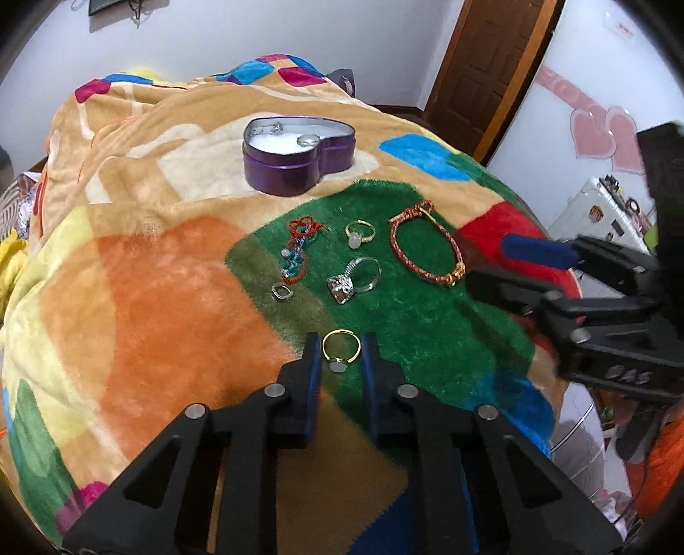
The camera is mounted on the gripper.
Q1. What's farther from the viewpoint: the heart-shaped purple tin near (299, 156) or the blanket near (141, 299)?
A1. heart-shaped purple tin

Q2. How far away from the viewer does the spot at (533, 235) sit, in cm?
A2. 20.2

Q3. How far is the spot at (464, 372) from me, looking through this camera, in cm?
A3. 11.9

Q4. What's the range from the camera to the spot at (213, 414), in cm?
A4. 6.8

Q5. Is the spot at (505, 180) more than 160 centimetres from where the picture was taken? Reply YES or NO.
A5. NO

